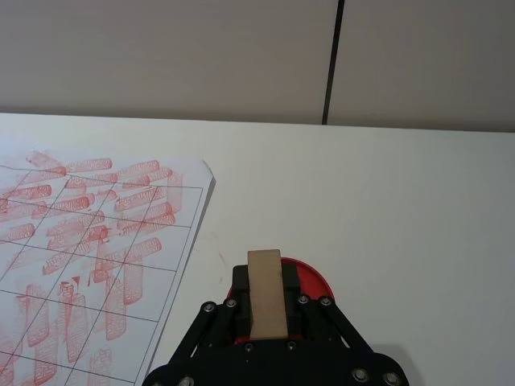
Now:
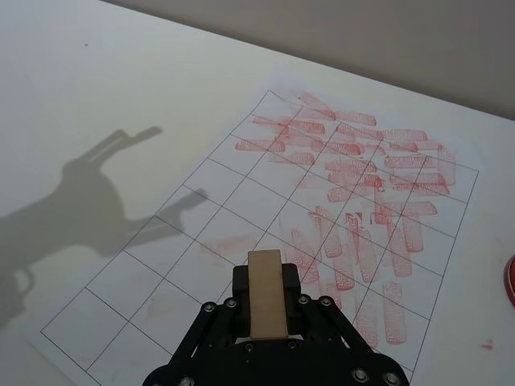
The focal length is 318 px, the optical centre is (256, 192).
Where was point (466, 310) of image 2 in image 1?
hidden
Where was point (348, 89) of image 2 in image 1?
[84, 137]
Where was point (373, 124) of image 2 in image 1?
[108, 167]
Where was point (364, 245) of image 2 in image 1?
[76, 315]
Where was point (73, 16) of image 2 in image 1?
out of view
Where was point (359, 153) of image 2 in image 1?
[88, 205]
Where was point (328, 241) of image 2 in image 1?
[34, 325]
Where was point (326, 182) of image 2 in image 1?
[43, 252]
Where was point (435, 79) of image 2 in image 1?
[168, 102]
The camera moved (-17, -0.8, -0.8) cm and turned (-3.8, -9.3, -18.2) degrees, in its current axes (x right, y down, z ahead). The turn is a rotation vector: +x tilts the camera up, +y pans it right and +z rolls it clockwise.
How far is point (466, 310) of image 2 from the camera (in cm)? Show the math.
Match in image 1: hidden, so can't triangulate
Estimated depth: about 19.9 cm
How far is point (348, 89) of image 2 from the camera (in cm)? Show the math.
Match in image 1: (84, 137)
Lens distortion: small
Without the rotation = (84, 137) rotated by (3.8, 9.3, 18.2) degrees = (170, 79)
Disparity in x = 170 - 348 = -178 px
Pixels from centre = 170 - 256 = -86 px
Depth = (focal length * move right - pixels from centre * move ahead) / disparity = (318 * (-17) - (-86) * (-0.8)) / (-178) = (-5406 - 68.8) / (-178) = -5474.8 / (-178) = 30.8 cm
